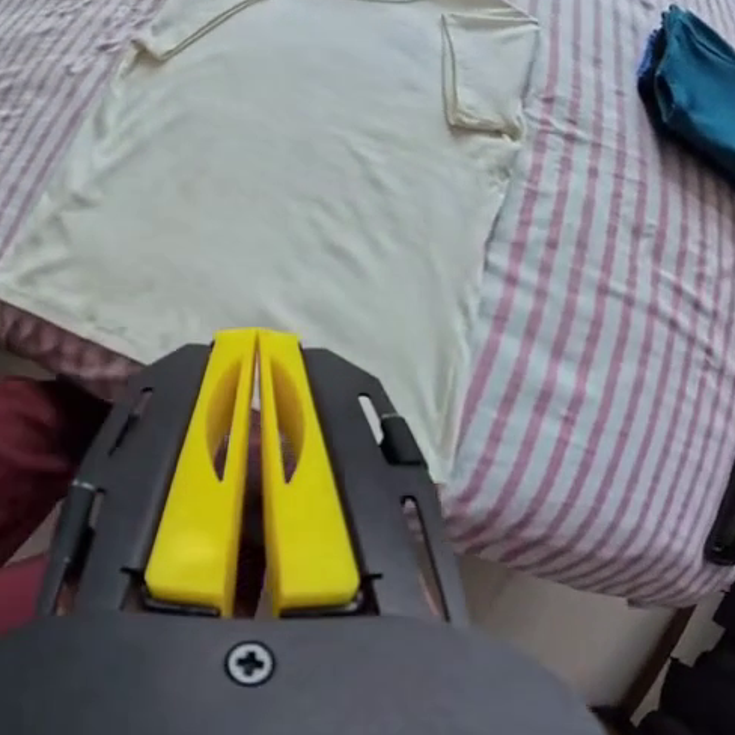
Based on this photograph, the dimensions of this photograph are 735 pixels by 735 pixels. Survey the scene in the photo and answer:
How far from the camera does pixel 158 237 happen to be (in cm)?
46.3

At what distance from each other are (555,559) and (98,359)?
2.149ft

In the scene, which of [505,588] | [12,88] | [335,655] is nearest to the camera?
[335,655]

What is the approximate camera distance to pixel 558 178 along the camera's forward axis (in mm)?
534

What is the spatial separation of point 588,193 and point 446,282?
0.861 ft

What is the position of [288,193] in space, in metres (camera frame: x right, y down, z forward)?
(-0.091, -0.216, 0.490)

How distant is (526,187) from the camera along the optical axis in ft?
1.733

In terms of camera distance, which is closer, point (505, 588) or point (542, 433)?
point (542, 433)

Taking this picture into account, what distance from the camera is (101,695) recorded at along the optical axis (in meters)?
0.037

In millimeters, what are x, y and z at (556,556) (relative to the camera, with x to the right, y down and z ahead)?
(265, 249, 527)

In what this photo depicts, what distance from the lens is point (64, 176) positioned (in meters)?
0.449

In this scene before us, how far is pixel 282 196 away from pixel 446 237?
208 mm

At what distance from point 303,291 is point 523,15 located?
0.602 metres

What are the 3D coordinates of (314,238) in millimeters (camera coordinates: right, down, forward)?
(-60, -154, 489)

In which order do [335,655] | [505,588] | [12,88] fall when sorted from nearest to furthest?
[335,655]
[12,88]
[505,588]

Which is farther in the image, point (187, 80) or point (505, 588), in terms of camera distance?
point (505, 588)

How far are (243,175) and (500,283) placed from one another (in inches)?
13.74

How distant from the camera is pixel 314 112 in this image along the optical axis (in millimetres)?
501

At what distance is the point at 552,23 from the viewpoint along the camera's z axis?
566mm

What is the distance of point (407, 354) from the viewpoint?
48.4cm

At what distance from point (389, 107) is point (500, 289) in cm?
28.2

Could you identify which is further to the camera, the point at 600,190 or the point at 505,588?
the point at 505,588

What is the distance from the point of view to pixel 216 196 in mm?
477
